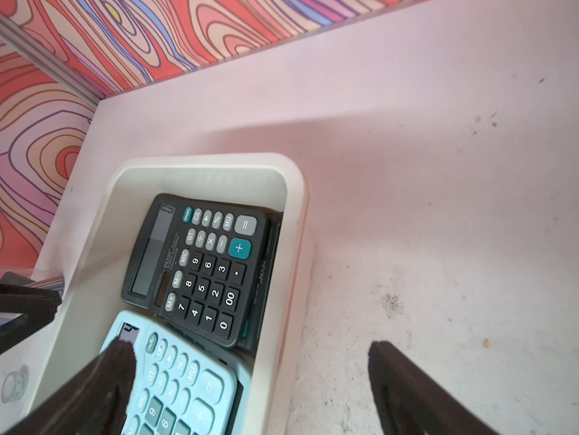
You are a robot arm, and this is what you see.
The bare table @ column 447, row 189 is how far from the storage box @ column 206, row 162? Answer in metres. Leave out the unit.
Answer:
0.242
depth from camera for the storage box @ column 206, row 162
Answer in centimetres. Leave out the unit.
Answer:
20.1
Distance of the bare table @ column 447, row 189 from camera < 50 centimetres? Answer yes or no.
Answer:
yes
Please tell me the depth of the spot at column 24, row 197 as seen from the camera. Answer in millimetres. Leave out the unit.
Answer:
493
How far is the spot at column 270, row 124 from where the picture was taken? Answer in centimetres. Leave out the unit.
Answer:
37.9
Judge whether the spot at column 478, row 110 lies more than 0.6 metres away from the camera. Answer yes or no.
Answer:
no
